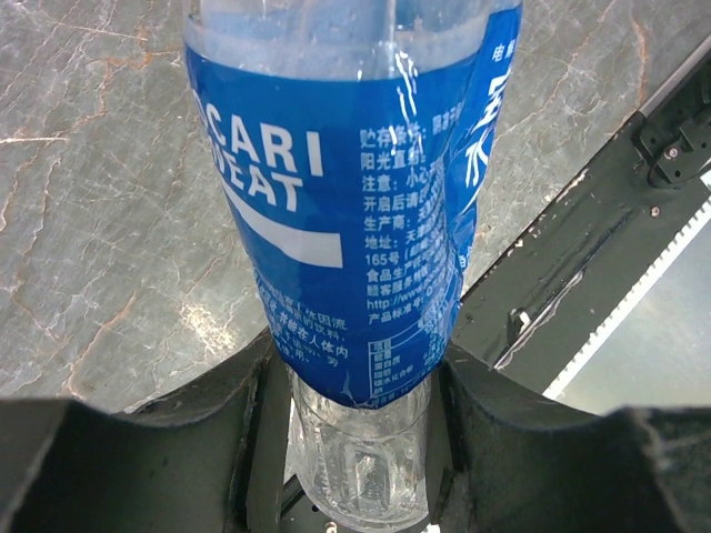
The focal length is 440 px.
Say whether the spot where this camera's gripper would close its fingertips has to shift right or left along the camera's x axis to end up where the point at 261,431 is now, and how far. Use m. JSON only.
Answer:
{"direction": "left", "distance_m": 0.019}

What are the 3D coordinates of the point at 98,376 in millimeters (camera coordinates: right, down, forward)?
(-189, 78, 308)

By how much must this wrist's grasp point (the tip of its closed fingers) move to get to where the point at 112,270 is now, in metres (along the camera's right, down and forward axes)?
(-0.175, -0.018, 0.158)

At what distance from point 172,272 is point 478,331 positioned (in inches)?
9.74

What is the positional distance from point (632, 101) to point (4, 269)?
525 mm

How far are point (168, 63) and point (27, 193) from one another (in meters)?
0.132

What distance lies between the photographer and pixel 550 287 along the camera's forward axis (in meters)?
0.382

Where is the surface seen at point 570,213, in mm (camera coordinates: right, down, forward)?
(185, -48, 384)

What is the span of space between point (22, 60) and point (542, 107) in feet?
1.293

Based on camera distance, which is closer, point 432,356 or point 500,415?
point 500,415

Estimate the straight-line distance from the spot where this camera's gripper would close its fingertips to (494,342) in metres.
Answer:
0.255

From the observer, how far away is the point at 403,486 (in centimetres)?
12.7

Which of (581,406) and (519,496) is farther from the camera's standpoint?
(581,406)

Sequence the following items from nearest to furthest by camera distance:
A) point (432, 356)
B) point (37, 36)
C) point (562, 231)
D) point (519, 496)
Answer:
point (519, 496), point (432, 356), point (37, 36), point (562, 231)

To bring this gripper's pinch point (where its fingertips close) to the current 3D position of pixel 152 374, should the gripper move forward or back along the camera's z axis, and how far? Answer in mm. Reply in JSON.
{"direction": "forward", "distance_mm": 167}

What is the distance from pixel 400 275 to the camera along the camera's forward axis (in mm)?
67

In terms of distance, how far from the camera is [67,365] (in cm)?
30.4

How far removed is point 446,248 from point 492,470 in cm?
3.7

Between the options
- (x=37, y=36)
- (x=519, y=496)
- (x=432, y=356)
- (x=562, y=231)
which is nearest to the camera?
(x=519, y=496)

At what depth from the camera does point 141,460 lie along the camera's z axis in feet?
0.148

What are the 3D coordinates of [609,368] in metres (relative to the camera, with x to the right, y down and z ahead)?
(0.228, 0.093, 0.398)

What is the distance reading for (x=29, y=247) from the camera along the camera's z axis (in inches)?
11.63

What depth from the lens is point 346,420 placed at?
0.106 metres

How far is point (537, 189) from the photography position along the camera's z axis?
0.377 metres

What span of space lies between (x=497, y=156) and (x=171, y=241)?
0.269 meters

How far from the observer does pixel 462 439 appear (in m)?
0.087

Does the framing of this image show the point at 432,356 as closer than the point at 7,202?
Yes
